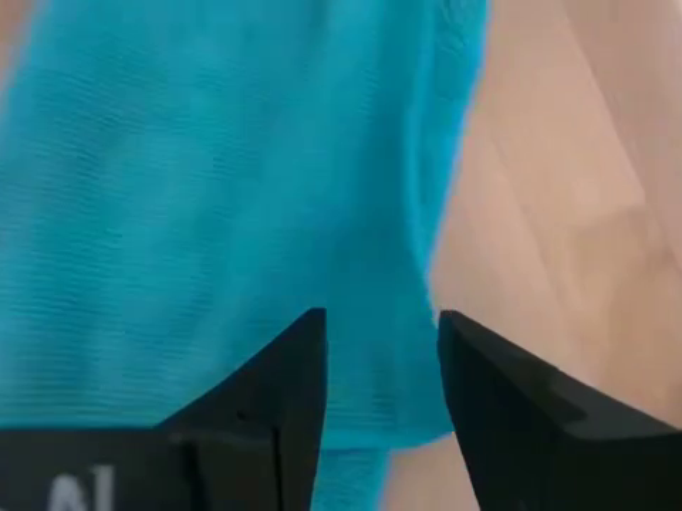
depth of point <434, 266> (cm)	14.9
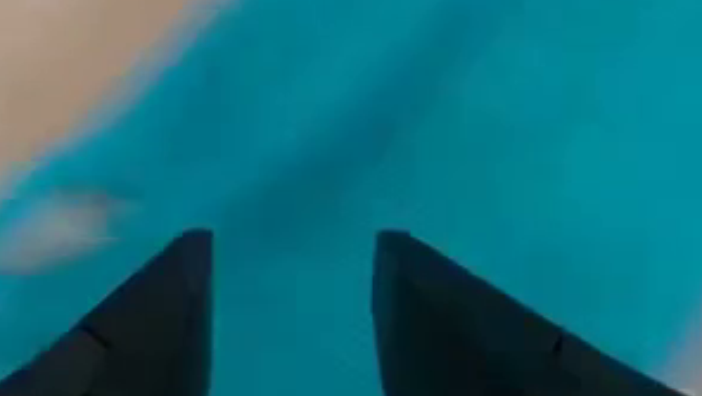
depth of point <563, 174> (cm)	17.9
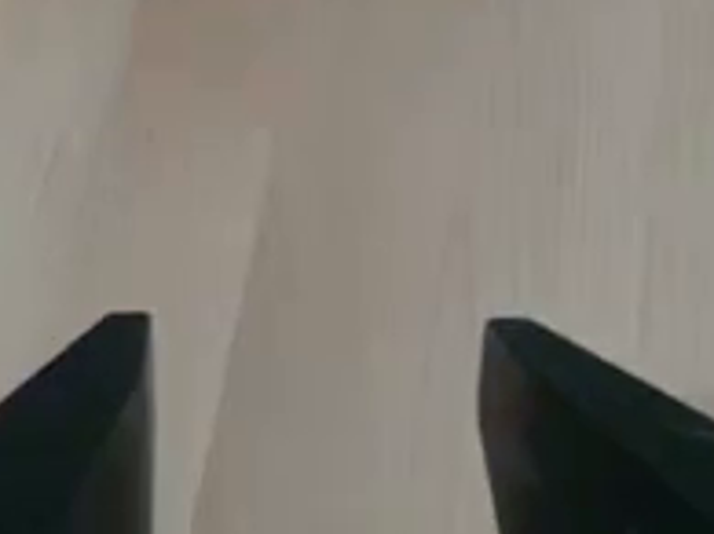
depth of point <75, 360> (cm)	9.7
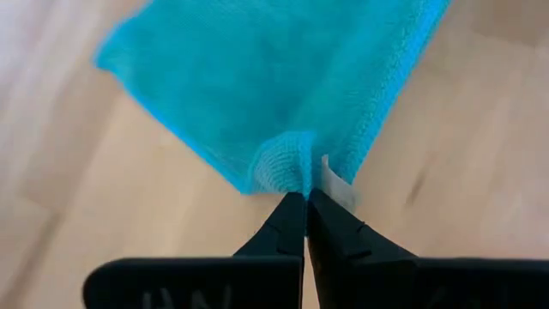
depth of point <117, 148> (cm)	21.7
